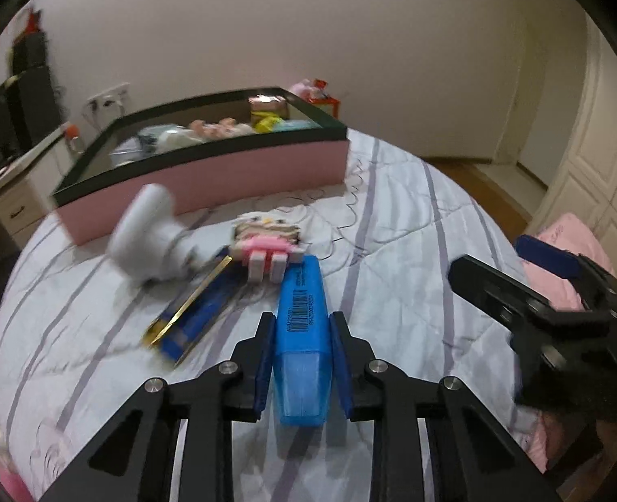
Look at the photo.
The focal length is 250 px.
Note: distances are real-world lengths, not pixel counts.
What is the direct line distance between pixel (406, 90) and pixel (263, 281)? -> 1836 mm
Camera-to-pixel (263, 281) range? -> 152 mm
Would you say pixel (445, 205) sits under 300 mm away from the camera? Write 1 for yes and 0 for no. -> 1
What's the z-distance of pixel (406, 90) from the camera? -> 1390 mm
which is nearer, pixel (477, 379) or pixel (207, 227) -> pixel (477, 379)
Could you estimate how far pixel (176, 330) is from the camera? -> 110 mm
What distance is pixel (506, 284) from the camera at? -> 74 mm
